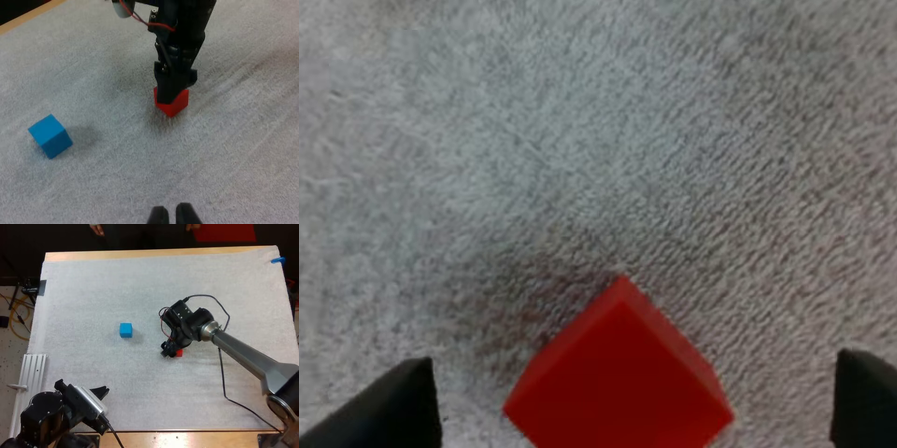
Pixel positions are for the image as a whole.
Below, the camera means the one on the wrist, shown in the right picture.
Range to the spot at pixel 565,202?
16.5cm.
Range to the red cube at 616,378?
13.0cm.
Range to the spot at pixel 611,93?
16.2cm.
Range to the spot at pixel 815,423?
16.9cm.
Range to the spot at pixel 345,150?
16.6cm.
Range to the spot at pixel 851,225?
16.3cm.
